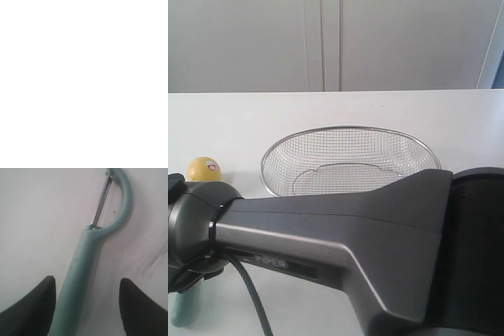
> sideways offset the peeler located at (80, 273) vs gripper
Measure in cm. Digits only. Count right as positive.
-0.5
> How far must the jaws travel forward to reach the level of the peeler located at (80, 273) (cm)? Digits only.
2.7
